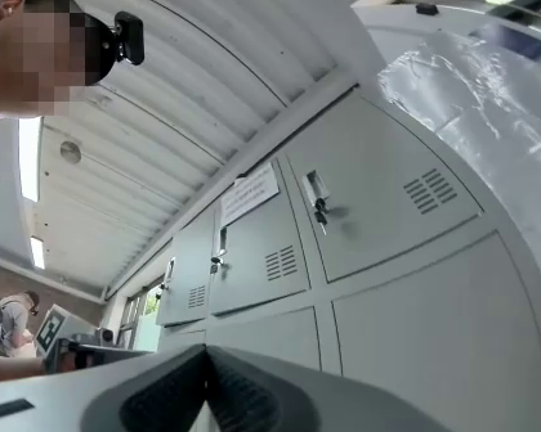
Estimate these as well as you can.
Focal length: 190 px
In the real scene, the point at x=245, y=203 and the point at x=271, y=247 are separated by 20.4 centimeters, point to point.
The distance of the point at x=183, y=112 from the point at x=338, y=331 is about 168.3 centimeters.
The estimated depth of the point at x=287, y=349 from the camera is 29.0 centimeters.
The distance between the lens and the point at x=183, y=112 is 138.7 centimeters.
